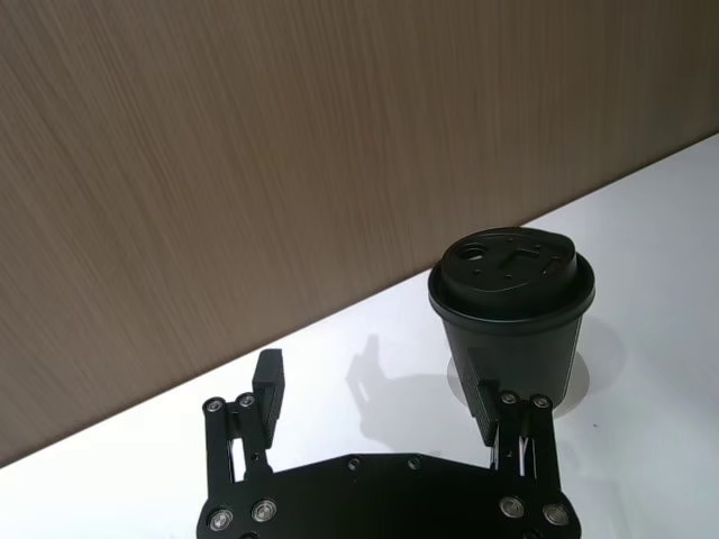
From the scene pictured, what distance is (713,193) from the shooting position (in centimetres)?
46.7

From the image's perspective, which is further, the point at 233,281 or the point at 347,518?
the point at 233,281

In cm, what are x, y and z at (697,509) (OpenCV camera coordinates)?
(16.6, 11.6, 21.5)

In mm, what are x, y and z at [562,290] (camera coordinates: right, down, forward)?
(102, 9, 221)

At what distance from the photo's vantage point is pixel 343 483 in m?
0.118

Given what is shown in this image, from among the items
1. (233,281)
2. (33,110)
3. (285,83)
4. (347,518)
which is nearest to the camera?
(347,518)

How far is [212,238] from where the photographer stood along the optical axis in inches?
13.73

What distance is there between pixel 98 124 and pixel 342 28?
18.6cm

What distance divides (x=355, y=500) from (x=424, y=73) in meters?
0.352

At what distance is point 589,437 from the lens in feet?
0.845

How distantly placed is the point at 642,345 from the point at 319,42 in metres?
0.320

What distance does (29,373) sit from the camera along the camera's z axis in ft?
1.066

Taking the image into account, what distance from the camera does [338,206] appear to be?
15.27 inches

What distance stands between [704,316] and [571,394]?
131mm

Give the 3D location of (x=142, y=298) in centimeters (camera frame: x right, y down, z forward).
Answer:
(-16.8, 2.1, 34.2)

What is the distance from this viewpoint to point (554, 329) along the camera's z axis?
8.47 inches

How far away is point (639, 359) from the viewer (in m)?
0.298

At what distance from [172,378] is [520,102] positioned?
1.360 ft

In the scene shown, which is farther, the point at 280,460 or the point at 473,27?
the point at 473,27

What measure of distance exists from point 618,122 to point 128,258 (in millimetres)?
530

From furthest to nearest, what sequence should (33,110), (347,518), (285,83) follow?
(285,83) → (33,110) → (347,518)

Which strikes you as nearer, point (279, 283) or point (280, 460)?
point (280, 460)

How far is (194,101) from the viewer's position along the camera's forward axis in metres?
0.307
